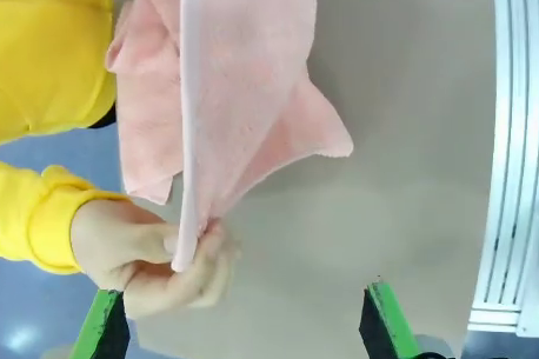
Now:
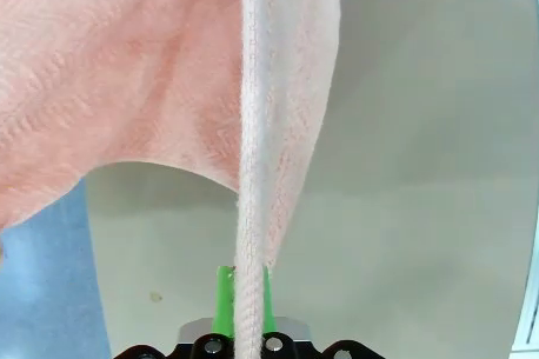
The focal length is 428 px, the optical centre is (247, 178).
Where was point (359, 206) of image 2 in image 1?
[341, 160]
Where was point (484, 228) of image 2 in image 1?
[445, 184]
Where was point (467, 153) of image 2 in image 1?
[431, 120]
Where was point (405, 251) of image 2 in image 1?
[379, 200]
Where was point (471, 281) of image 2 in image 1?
[435, 230]
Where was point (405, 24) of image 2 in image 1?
[382, 14]
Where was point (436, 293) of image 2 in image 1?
[405, 238]
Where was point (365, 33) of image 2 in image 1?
[349, 21]
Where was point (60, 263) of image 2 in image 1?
hidden
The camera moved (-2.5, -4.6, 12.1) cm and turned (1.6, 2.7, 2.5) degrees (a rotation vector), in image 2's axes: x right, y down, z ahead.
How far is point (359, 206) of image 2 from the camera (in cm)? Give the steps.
In image 1: (341, 160)
Lens distortion: small
Corrected for the turn = (341, 160) rotated by (-1.6, -2.7, -2.5) degrees = (319, 168)
Parallax in x = 319 - 359 = -40 px
Pixels from centre = 319 - 247 = 72 px
Depth = (focal length × move right - pixels from centre × move ahead) / parallax = (428 × (-2.5) - 72 × 12.1) / (-40) = (-1070 - 871.2) / (-40) = -1941.2 / (-40) = 48.5 cm
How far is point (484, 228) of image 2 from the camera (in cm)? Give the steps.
In image 1: (445, 184)
Lens distortion: too large to triangulate
Depth ≈ 44.2 cm
